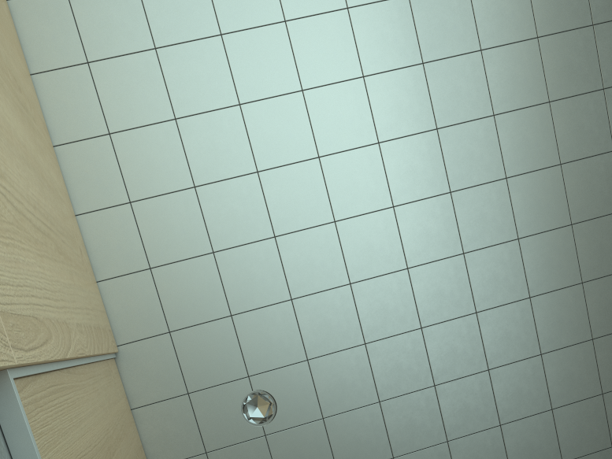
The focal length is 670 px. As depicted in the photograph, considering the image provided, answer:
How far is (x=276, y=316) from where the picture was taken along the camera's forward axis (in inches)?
138

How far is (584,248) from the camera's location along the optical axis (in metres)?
3.85

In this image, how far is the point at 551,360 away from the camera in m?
3.72

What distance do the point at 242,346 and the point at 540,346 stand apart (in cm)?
166

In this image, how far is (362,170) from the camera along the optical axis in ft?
12.1

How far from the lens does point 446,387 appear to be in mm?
3595

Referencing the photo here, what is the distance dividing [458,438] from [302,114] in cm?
187

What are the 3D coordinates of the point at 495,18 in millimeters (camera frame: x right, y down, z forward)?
(978, -1029, 3936)

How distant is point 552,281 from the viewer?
3.79m

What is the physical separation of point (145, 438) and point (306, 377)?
2.94ft

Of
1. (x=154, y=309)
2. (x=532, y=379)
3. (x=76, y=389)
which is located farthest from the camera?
(x=532, y=379)

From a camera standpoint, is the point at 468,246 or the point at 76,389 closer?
the point at 76,389

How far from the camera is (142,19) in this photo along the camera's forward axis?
11.9ft

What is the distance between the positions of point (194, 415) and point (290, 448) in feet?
1.74

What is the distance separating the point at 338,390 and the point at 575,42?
87.3 inches

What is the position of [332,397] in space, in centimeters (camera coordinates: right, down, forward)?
(14, 86, 348)

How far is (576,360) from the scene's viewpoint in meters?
3.75

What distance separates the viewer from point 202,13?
367 centimetres

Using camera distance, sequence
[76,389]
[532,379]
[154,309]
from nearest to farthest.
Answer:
[76,389]
[154,309]
[532,379]

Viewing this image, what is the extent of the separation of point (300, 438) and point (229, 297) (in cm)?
82

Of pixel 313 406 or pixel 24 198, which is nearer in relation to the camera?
pixel 24 198

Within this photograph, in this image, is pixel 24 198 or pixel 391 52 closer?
pixel 24 198

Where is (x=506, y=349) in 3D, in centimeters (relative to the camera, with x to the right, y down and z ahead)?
(111, 64, 369)
